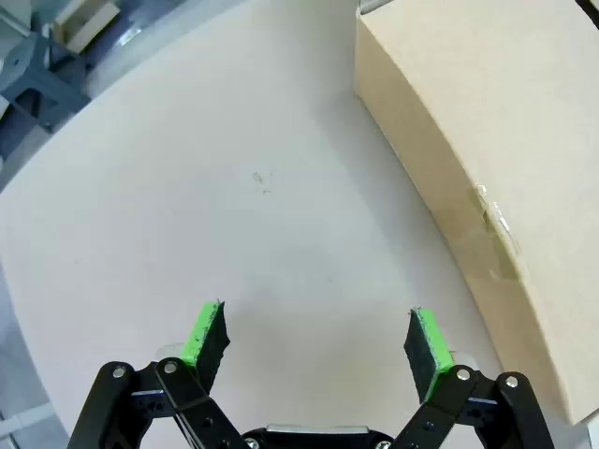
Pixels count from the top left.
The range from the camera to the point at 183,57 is 0.277 m.
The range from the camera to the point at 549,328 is 0.116 m.
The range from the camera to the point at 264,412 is 0.234 m.
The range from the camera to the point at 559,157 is 0.121 m.
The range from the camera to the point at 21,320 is 0.279 m.
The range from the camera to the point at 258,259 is 0.247 m.
